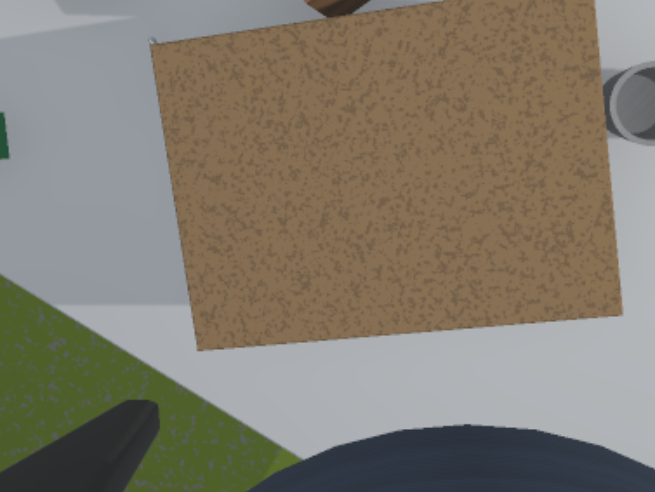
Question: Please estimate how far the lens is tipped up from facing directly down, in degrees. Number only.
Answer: 15

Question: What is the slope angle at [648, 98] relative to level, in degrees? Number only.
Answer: 0

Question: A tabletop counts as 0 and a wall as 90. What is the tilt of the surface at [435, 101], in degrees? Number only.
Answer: 0

